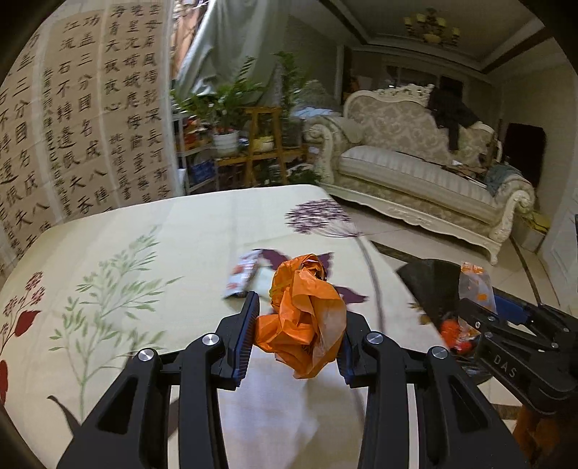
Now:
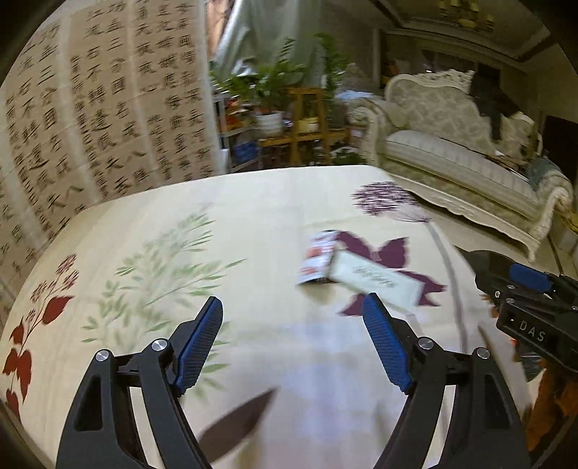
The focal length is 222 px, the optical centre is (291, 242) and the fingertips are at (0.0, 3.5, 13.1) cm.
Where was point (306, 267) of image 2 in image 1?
[231, 283]
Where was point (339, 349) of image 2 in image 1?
[257, 355]
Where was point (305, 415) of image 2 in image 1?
[226, 413]
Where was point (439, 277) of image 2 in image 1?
[362, 288]
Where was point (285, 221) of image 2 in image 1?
[222, 241]
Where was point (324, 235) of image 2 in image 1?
[251, 253]
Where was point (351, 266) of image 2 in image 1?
[270, 281]
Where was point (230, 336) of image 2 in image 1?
[164, 343]
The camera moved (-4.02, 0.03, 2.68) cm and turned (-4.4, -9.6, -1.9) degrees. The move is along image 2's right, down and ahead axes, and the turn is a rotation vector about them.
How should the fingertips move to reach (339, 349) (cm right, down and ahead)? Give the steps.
In image 1: (257, 355)
Lens distortion: too large to triangulate
Estimated depth ≈ 15.4 cm
Right of the camera ≈ 3.7 cm
Down from the camera ≈ 8.2 cm
From the fingertips = (right, down, depth) - fingertips = (3.7, 8.2, 15.4) - (0.0, 3.5, 13.1) = (3.7, 4.7, 2.3) cm
Is that point where the fingertips would close? no
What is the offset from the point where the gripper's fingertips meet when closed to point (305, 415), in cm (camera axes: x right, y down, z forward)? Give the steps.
In image 1: (226, 413)
Lens distortion: too large to triangulate
Estimated depth ≈ 11.6 cm
Right of the camera ≈ 0.9 cm
Down from the camera ≈ 11.6 cm
From the fingertips = (right, down, depth) - fingertips = (0.9, 11.6, 11.6) - (0.0, 3.5, 13.1) = (0.9, 8.1, -1.5) cm
Is that point where the fingertips would close? no
